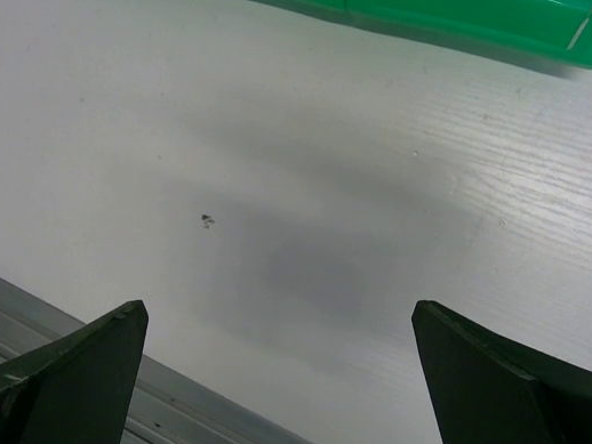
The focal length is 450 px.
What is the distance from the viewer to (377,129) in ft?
0.848

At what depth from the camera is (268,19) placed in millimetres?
272

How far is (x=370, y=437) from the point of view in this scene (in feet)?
0.913

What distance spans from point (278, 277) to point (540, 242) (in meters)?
0.150

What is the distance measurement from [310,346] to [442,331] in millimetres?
172

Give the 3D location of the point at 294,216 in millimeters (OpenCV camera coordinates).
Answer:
(-1, -3, 278)

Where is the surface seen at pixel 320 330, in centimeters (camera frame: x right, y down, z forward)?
(1.5, 6.8, 28.1)

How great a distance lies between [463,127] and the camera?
0.245 metres

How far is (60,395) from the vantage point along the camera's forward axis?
3.53 inches

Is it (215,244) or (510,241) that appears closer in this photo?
(510,241)

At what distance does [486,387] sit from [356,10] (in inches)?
7.70

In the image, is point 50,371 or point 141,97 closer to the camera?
point 50,371

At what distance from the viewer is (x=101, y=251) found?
0.326 m

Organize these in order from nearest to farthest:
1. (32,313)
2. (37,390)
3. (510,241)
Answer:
(37,390) < (510,241) < (32,313)

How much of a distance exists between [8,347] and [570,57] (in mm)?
453

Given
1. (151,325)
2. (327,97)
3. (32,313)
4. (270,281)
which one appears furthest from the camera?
(32,313)

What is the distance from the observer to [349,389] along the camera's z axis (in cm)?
27.9

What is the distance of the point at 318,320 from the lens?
0.280 meters

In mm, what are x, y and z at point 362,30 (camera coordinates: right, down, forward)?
(37, -107, 256)

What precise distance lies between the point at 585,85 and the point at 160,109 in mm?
244

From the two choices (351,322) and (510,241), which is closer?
(510,241)

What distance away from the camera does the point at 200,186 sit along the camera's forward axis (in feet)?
0.970

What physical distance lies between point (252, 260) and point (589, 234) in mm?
189
